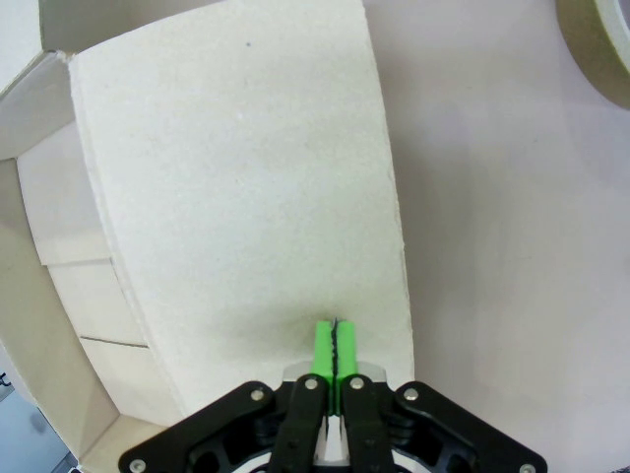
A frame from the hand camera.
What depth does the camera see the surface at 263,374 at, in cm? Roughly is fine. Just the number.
15
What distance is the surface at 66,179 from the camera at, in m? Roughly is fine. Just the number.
0.26
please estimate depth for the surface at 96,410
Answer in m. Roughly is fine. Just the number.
0.34
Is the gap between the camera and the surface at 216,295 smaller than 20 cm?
Yep.
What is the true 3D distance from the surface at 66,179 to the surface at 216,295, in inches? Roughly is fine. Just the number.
9
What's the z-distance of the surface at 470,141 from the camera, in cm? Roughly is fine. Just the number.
18
